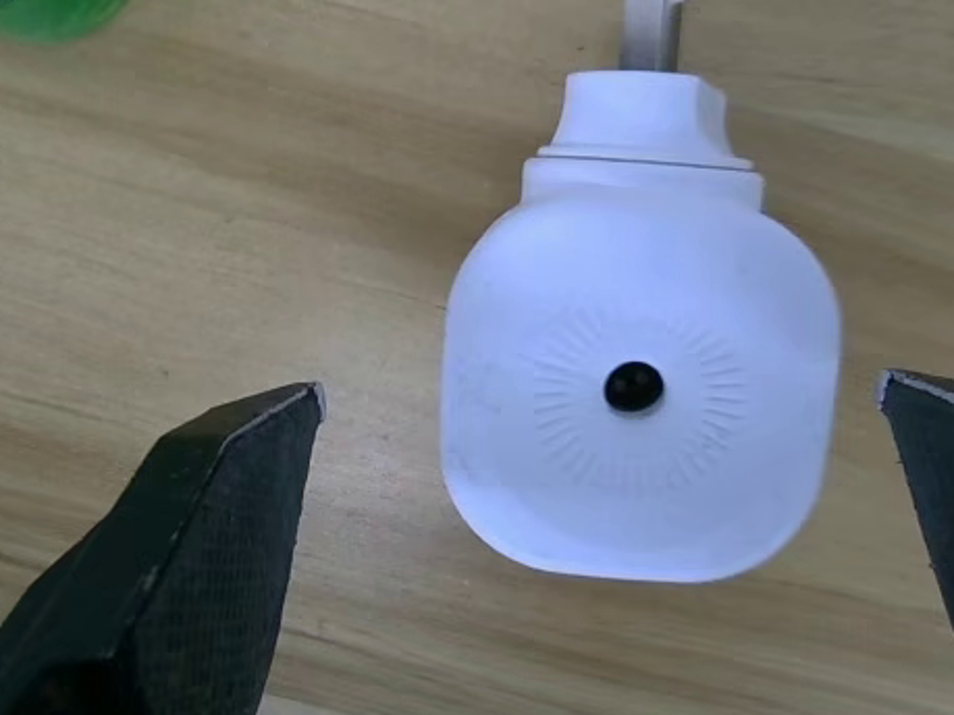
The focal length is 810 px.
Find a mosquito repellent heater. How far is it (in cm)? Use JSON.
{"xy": [641, 412], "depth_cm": 10.6}
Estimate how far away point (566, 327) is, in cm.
10.5
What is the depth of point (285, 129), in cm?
14.7
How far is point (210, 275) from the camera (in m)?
0.15
